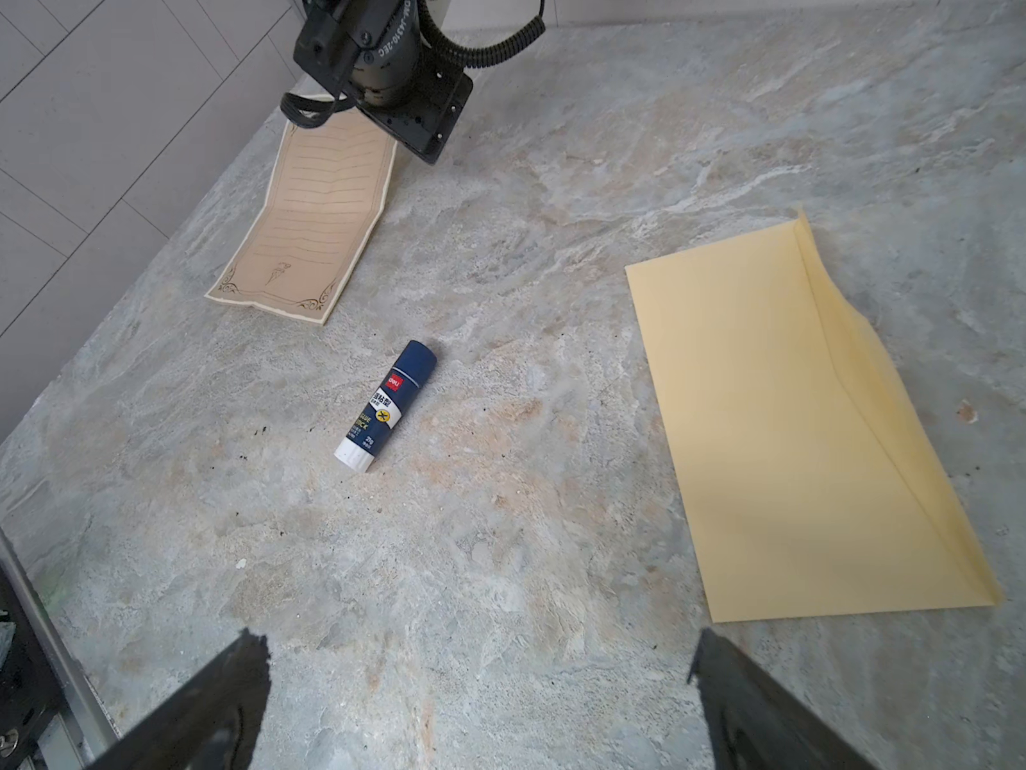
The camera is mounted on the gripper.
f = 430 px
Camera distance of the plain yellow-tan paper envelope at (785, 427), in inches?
9 in
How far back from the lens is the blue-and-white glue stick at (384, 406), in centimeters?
31 cm
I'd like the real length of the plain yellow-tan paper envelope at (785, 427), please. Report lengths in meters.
0.22 m
